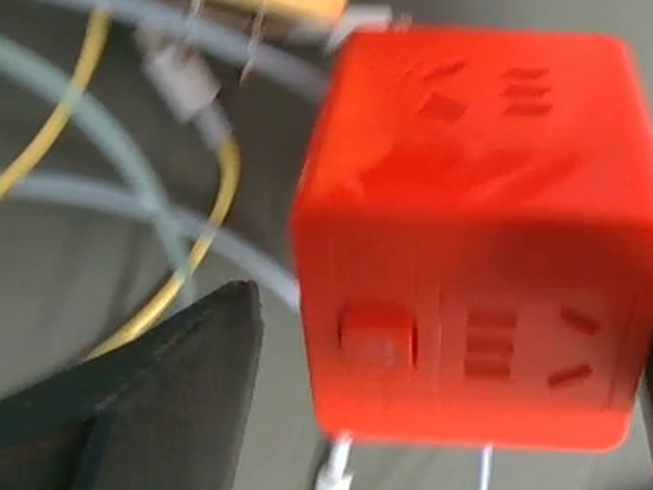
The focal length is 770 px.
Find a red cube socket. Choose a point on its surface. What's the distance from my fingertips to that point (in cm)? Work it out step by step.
Where the fingertips would meet: at (442, 299), depth ~ 14.9 cm
Red cube socket: at (477, 247), depth ~ 11.1 cm
Ahead = object depth - fingertip depth = 11.1 - 14.9 = -3.8 cm
Right of the fingertips ~ 0.5 cm
Down from the fingertips ~ -1.2 cm
Distance = sqrt(ahead**2 + right**2 + down**2) = sqrt((-3.8)**2 + 0.5**2 + (-1.2)**2) = 4.0 cm
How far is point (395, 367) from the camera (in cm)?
12.6
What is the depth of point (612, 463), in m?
0.27
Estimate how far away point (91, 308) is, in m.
0.16
